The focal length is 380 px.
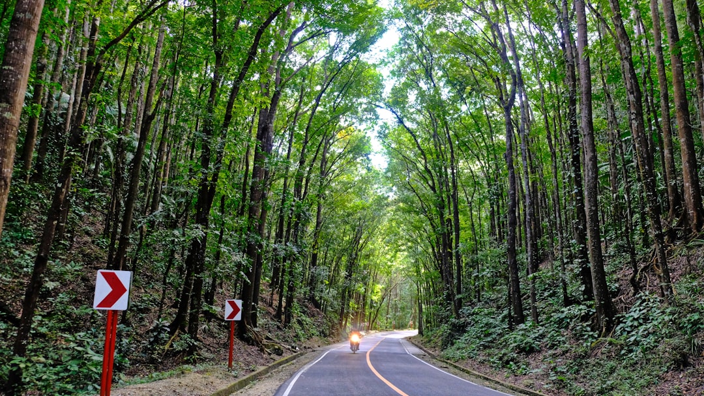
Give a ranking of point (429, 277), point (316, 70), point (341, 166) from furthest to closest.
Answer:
1. point (429, 277)
2. point (341, 166)
3. point (316, 70)

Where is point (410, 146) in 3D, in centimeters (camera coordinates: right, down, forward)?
(382, -331, 2456)

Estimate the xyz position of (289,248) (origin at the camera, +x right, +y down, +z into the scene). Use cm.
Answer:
(-254, 206, 1547)

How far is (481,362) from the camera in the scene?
1347cm

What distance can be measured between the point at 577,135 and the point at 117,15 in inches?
487

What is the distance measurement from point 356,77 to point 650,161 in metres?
12.8

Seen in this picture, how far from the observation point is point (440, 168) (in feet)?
69.1

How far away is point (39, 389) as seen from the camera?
21.1ft

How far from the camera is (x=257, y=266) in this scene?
52.8 feet

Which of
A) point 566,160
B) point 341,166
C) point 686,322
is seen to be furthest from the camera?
point 341,166

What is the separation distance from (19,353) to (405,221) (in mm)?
27800

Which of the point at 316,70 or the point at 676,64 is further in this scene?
the point at 316,70

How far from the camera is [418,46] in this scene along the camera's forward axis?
18469 mm

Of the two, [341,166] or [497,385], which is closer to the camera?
[497,385]

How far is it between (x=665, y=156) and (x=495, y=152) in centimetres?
858

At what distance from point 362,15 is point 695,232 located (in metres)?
11.6

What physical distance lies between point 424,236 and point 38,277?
3003cm

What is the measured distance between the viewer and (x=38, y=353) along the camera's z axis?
7207 mm

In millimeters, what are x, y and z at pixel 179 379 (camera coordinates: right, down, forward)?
(-3324, 3500, 7320)

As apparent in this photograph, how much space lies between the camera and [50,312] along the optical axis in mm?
8555

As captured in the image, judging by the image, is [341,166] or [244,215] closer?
[244,215]

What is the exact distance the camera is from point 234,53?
9992 millimetres

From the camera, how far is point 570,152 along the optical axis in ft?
37.9
